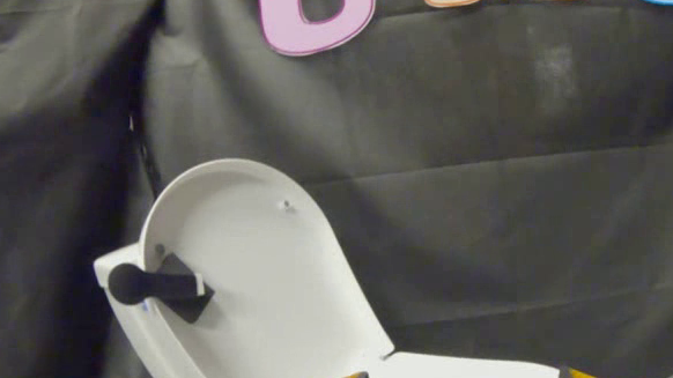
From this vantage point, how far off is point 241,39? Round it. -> About 0.83 metres.
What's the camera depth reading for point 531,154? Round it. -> About 0.65 metres.
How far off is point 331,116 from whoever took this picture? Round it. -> About 0.78 metres.
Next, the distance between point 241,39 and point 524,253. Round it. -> About 0.85 metres.
